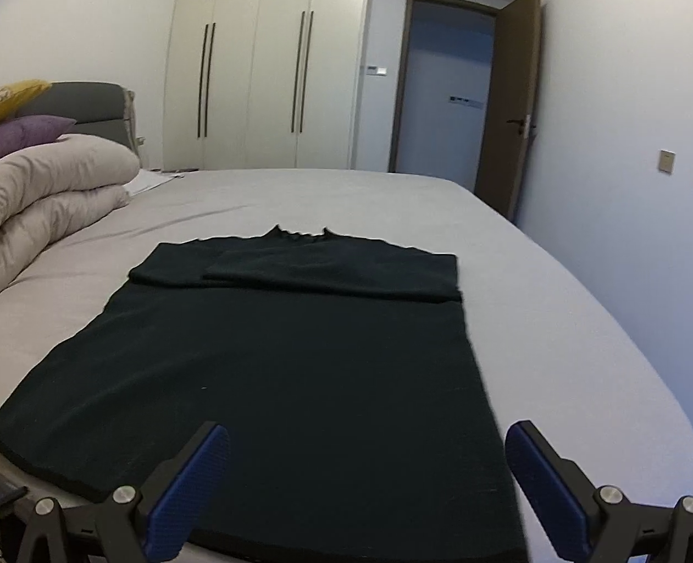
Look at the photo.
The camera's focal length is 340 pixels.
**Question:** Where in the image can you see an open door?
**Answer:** [510, 94]

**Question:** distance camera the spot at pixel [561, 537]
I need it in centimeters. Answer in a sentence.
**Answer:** From the look of it, the spot at pixel [561, 537] is 5.4 cm from the camera.

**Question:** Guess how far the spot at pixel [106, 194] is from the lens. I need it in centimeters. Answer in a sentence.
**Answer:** The distance between the lens and the spot at pixel [106, 194] is 99.0 cm.

